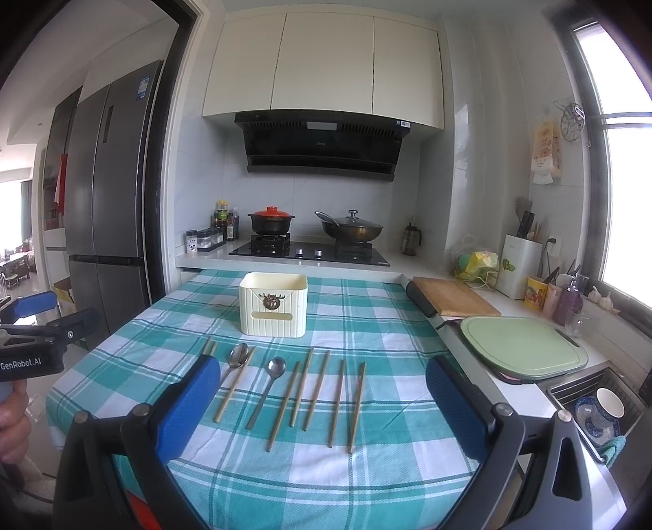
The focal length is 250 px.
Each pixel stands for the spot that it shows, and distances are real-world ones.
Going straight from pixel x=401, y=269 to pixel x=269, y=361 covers 79.2 cm.
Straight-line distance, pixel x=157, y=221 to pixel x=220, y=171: 65.7 cm.
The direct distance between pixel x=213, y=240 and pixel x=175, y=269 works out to 28.5 cm.
